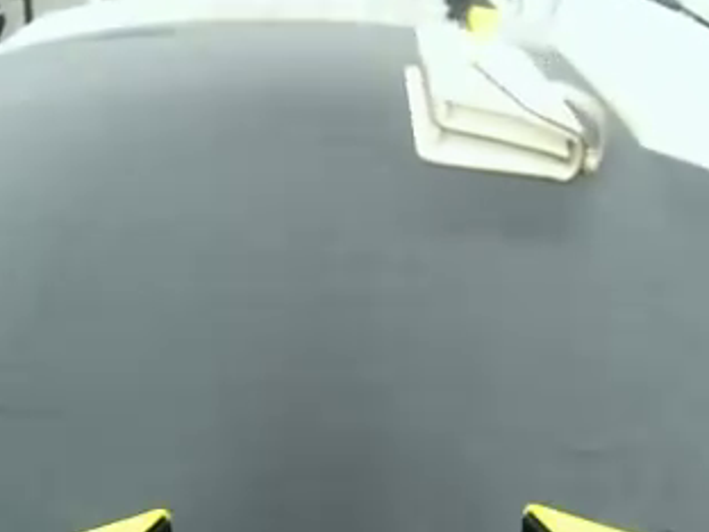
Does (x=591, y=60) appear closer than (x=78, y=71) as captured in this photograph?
No

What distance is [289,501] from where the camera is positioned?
7.16 inches

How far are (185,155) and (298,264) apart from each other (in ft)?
0.510

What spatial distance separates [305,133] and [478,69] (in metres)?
0.165

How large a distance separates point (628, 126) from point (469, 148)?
29.0 centimetres

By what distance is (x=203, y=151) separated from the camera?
14.44 inches

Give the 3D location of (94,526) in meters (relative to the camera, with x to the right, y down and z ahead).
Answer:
(-0.111, 0.106, 0.160)

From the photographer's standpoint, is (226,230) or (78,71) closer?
(226,230)

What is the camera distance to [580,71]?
638mm

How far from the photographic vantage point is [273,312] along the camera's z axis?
0.833 feet

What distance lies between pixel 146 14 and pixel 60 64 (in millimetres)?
233

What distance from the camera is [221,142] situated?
0.377 m

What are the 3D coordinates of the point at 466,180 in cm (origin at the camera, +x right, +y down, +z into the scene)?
(8.7, -6.8, 36.6)

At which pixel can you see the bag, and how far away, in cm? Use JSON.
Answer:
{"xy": [503, 117], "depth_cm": 35.7}

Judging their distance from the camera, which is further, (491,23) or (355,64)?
(355,64)

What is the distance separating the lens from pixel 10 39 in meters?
0.697

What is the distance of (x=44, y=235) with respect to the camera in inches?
11.30

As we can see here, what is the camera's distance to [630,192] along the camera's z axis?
398 mm
